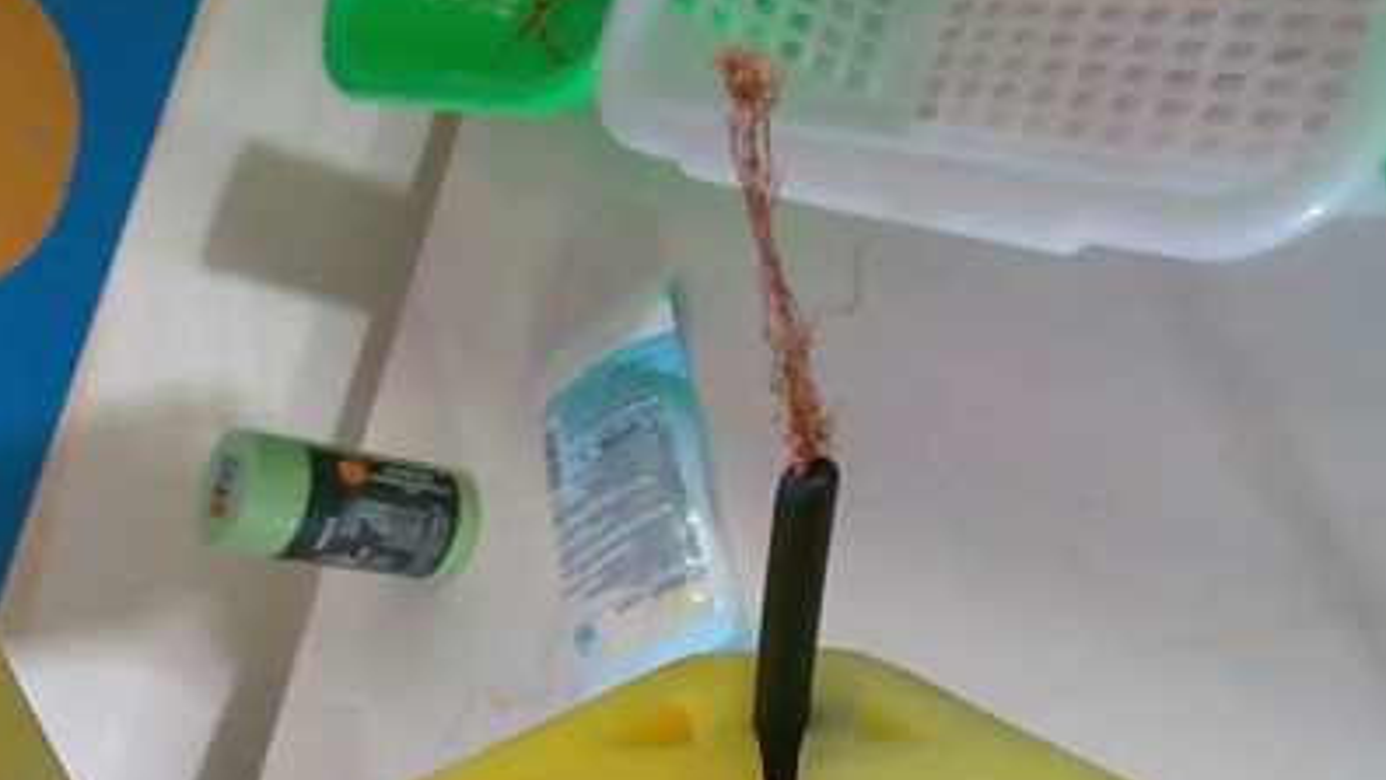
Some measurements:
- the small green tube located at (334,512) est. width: 4.7 centimetres
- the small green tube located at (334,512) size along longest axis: 11.5 centimetres
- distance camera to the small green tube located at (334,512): 55.8 centimetres
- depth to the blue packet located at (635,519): 51.0 centimetres
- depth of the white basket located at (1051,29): 44.4 centimetres
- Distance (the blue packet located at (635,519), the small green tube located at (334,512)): 13.6 centimetres
